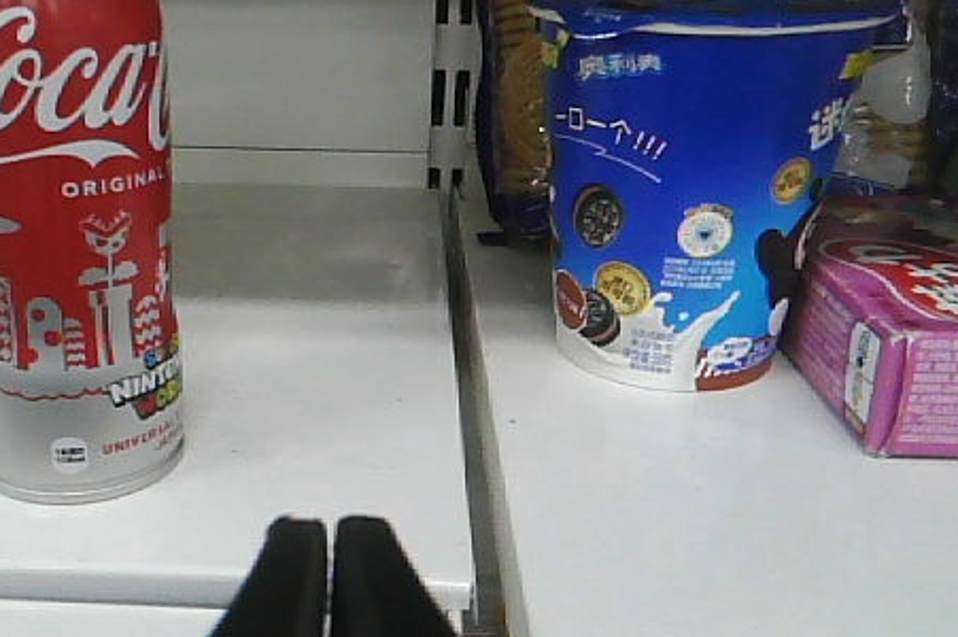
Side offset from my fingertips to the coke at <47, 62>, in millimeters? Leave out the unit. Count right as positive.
-57
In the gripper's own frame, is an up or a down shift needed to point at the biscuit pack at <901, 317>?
down
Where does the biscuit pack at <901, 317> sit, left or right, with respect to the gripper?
right
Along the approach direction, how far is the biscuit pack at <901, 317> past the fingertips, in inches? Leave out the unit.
5.9
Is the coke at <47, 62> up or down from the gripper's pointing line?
up
